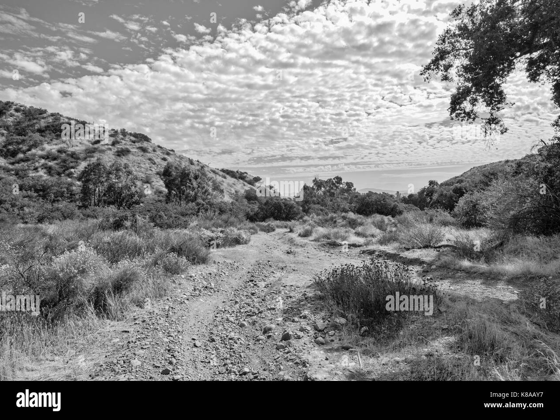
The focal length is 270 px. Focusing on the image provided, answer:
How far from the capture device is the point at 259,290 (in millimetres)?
7585

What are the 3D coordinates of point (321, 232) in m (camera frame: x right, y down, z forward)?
(2.76, 1.49, 18.17)

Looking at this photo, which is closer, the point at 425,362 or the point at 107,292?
the point at 425,362

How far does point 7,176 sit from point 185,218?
31102 millimetres

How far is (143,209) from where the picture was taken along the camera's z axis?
14650mm

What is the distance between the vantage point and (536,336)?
394cm

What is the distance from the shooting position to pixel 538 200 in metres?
9.66

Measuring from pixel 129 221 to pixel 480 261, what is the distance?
13.9 meters

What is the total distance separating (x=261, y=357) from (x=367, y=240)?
42.0 feet

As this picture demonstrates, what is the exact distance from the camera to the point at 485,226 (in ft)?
47.6

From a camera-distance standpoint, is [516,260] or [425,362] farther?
[516,260]

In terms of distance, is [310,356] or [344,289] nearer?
[310,356]

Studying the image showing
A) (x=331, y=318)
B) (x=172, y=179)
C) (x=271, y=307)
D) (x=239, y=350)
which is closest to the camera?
(x=239, y=350)

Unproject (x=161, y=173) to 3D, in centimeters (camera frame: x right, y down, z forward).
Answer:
(-1829, -567, 4208)

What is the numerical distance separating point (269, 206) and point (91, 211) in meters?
18.1

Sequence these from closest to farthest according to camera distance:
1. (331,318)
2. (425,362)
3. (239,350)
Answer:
(425,362) < (239,350) < (331,318)

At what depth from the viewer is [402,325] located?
456cm

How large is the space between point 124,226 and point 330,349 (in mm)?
10966

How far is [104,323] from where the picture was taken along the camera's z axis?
4.74 m

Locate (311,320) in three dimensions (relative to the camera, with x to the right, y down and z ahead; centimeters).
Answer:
(60, 213, 526)

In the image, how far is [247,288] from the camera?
7.74 meters

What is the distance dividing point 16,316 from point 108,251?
3896 mm

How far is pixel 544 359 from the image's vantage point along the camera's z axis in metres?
3.36
